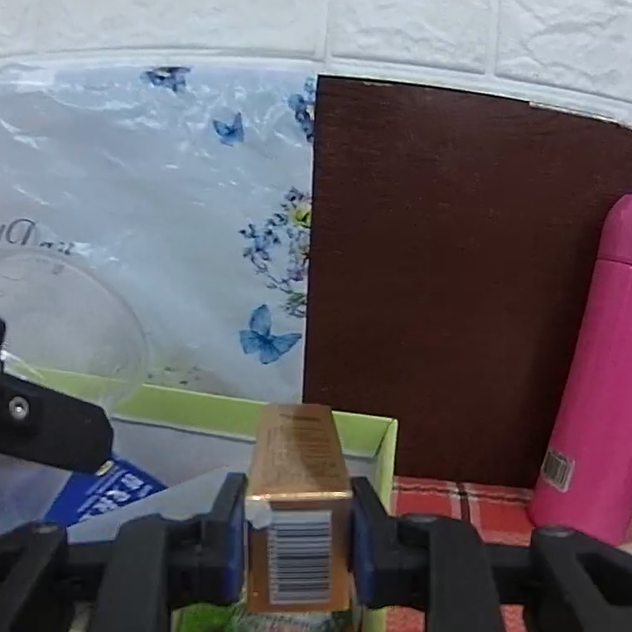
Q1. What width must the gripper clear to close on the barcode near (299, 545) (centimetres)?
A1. 1.3 centimetres.

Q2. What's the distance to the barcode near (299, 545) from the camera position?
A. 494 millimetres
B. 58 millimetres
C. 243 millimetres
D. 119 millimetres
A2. D

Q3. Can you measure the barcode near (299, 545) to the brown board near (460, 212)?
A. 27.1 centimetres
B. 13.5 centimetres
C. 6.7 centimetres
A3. A

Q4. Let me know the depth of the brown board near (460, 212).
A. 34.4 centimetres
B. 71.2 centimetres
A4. A

